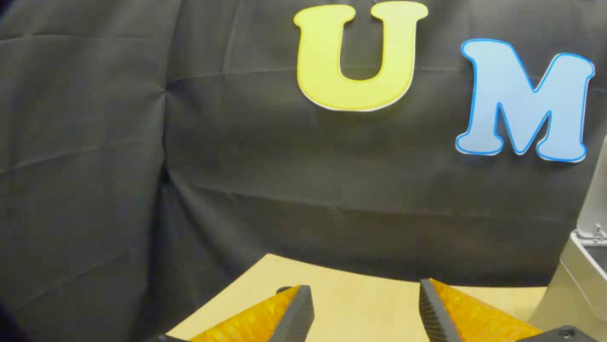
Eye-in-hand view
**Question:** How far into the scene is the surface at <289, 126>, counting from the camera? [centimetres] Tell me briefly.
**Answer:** 77.6 cm or so.

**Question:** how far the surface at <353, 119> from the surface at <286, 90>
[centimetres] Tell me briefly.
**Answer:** Roughly 22.2 cm.

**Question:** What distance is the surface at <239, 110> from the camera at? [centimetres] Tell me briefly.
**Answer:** Around 83.7 cm.

